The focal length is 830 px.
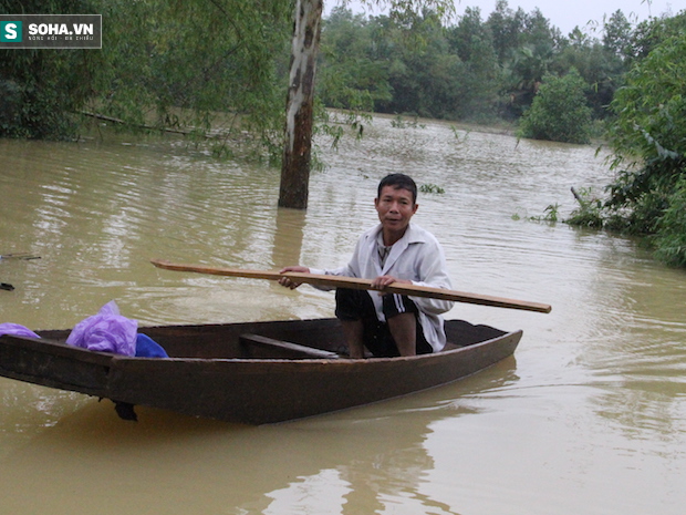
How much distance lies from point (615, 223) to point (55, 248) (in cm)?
870

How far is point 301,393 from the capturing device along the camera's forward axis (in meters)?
3.87

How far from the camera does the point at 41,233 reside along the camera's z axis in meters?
8.01

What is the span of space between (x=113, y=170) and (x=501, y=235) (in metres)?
6.65

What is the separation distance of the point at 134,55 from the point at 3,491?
1355 cm

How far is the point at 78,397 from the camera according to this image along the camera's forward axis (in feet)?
13.2

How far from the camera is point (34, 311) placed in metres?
5.47

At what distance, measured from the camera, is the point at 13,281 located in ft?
19.9

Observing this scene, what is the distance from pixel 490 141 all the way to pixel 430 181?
19.4 meters

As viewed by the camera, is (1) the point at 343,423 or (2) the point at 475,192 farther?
(2) the point at 475,192

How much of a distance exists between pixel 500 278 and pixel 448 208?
5.74 m

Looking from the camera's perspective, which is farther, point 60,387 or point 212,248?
point 212,248

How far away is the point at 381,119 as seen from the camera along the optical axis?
149 feet

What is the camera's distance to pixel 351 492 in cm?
334

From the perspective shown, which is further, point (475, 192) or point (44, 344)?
point (475, 192)

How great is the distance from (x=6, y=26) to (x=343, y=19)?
39.4 metres

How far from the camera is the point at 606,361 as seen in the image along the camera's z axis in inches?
222

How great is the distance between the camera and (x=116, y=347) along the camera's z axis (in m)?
3.32

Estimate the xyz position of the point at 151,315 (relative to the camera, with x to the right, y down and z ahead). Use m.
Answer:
(-1.35, 0.40, 5.78)

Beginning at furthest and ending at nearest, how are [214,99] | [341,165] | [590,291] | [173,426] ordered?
[341,165] → [214,99] → [590,291] → [173,426]

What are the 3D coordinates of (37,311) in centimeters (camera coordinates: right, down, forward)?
(-204, 36, 548)

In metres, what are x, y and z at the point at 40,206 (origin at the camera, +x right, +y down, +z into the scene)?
(-3.50, -0.59, 9.53)

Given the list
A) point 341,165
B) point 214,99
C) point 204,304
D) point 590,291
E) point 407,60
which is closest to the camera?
point 204,304
